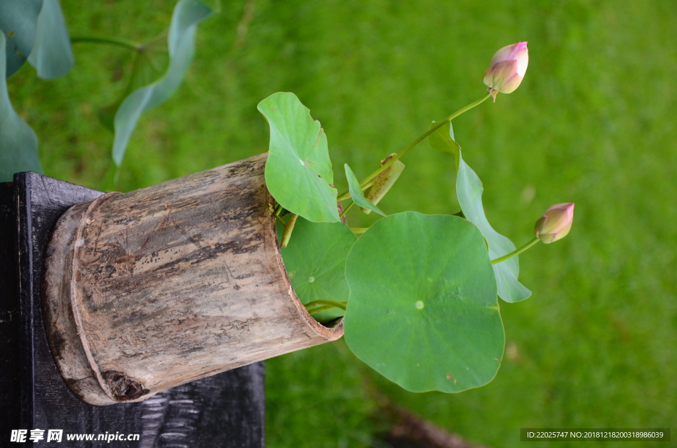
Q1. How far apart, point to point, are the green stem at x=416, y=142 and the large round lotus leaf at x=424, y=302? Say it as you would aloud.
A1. Five inches

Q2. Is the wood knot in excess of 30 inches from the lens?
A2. No

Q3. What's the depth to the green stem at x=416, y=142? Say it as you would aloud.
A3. Eighteen inches

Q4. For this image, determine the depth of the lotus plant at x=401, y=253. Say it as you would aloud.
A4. Sixteen inches

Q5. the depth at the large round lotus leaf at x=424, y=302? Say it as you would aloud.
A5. Sixteen inches

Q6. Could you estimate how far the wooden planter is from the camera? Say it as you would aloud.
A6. Fifteen inches

